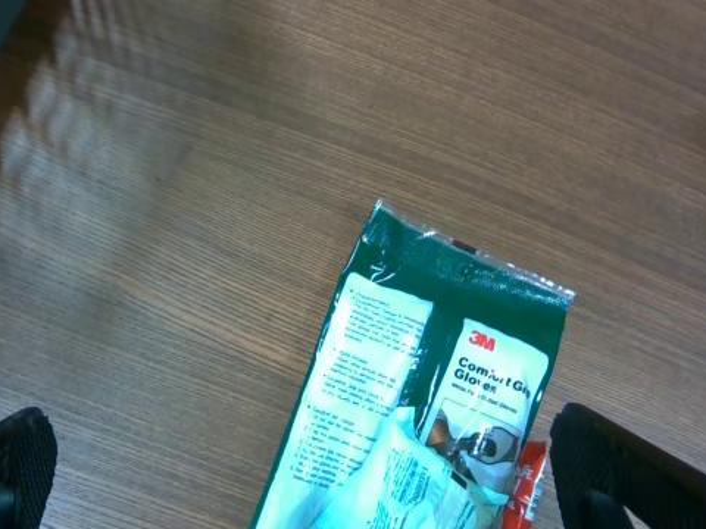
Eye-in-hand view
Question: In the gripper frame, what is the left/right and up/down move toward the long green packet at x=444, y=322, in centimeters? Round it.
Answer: right: 8 and down: 8

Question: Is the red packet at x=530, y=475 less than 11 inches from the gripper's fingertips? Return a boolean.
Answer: true

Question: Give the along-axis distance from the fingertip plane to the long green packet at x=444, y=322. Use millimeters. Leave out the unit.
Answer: 159

